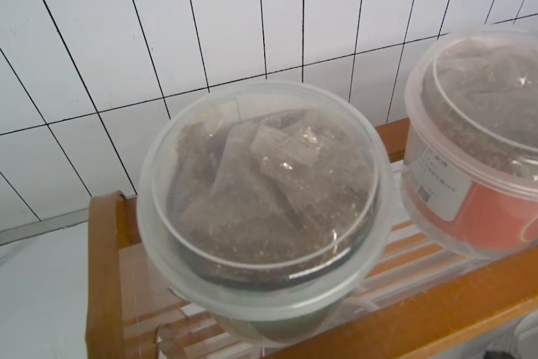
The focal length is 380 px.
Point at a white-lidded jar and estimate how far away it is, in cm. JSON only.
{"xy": [526, 115], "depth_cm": 12.8}
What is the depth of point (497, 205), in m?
0.129
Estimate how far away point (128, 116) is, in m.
0.460
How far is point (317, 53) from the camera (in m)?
0.489
